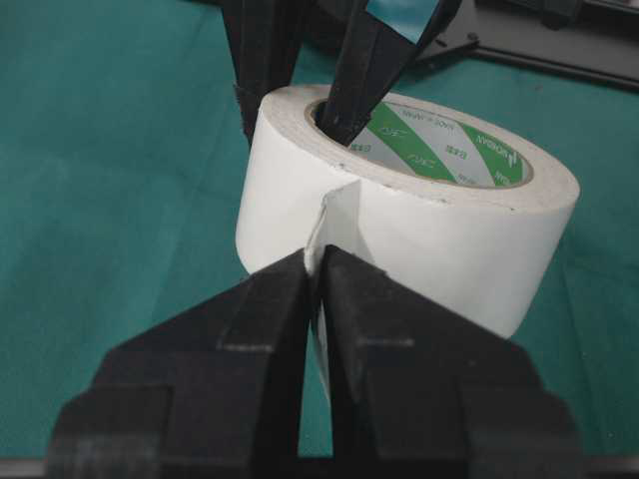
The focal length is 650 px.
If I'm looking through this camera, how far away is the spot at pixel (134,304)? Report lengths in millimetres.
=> 337 millimetres
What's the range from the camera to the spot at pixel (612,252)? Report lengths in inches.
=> 16.2 inches
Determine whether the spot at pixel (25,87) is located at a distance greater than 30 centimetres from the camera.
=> yes
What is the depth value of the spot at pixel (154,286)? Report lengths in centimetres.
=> 34.7 centimetres
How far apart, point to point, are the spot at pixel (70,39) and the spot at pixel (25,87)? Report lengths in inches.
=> 2.7 inches
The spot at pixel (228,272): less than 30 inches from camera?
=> yes
